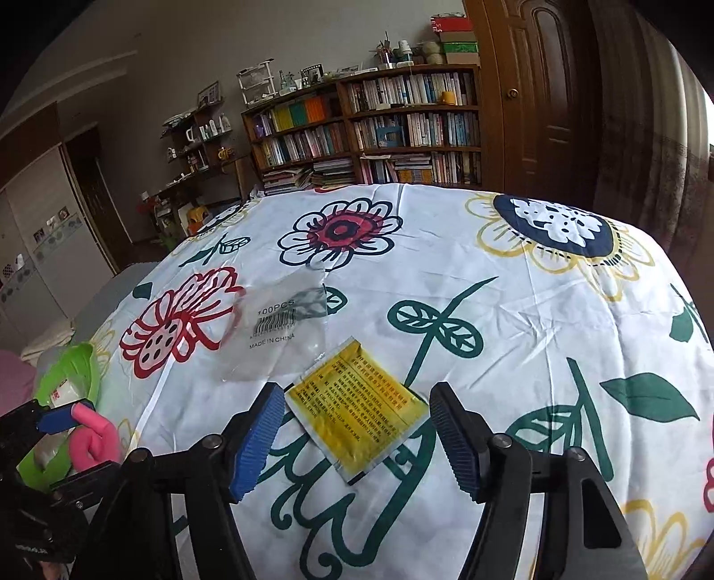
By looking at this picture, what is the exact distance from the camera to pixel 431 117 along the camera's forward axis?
1242mm

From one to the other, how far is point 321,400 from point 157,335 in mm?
215

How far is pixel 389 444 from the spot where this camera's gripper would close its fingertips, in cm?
3.3

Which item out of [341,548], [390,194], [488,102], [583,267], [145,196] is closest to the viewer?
[341,548]

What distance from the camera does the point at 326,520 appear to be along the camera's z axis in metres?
0.11

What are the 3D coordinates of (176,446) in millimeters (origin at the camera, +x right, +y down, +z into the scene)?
(-129, 93, 146)

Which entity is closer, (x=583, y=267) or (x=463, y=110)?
(x=583, y=267)

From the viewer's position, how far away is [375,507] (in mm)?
109

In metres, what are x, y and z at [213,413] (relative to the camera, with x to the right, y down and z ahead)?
(-0.100, 0.068, 0.163)

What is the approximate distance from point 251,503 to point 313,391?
0.08 m

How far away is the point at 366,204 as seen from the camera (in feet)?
1.10

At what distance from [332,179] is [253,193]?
687 millimetres

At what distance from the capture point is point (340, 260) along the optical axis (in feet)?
0.84

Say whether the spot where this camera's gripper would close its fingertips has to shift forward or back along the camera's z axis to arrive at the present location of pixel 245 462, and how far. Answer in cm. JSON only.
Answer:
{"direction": "back", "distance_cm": 5.7}

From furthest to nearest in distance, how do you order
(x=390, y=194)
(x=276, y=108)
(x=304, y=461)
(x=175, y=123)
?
1. (x=175, y=123)
2. (x=276, y=108)
3. (x=390, y=194)
4. (x=304, y=461)

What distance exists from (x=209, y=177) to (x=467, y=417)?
2322 millimetres

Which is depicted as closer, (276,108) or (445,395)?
(445,395)

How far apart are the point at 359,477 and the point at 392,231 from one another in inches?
9.07

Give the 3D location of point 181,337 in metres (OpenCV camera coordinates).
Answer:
(-0.170, 0.021, 0.225)

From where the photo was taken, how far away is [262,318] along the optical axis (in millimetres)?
217

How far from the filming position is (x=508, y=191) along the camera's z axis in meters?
1.44

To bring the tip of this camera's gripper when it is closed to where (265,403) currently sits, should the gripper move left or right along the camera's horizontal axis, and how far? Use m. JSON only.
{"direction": "left", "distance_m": 0.038}

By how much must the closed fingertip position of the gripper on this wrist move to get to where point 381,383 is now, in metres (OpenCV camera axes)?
(0.012, 0.003, 0.025)

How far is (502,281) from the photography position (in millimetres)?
195

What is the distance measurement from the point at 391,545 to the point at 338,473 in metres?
0.05

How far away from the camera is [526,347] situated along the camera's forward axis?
151 millimetres
